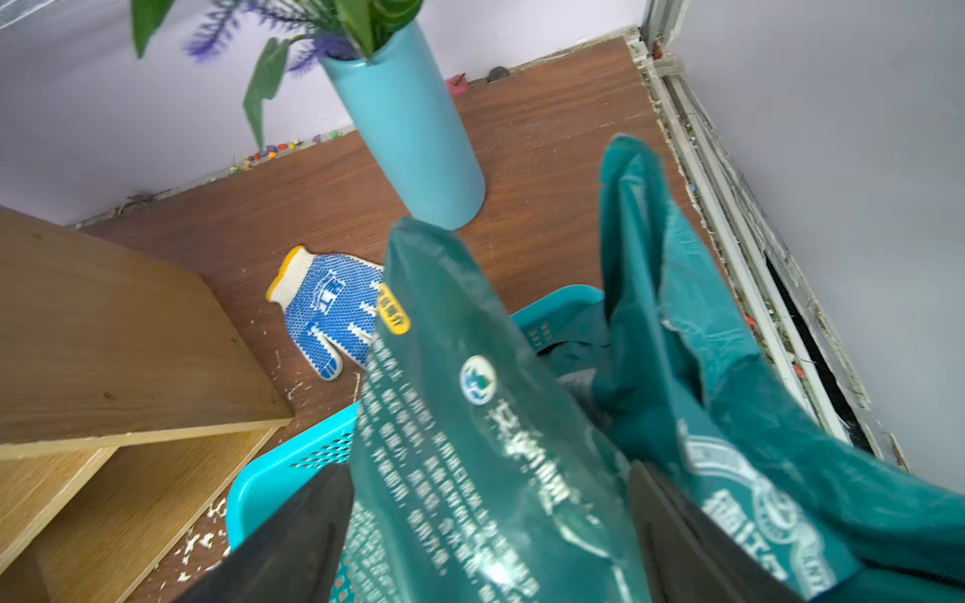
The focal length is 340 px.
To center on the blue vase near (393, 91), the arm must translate left.
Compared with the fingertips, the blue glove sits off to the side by 201 mm to the left.
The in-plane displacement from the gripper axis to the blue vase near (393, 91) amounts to 66 mm to the left and 102 mm up.
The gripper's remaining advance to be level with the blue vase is 213 mm.
